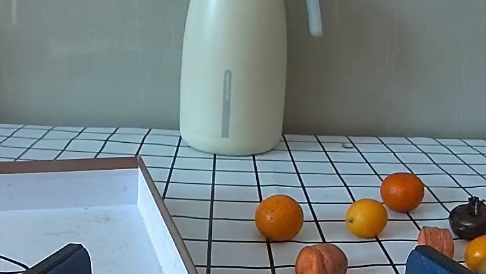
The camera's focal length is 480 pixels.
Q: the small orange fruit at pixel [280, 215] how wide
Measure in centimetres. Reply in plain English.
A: To fit around the small orange fruit at pixel [280, 215], the fingers should spread 4.0 centimeters.
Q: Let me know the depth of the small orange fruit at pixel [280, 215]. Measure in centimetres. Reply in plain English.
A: The small orange fruit at pixel [280, 215] lies at roughly 38.5 centimeters from the camera.
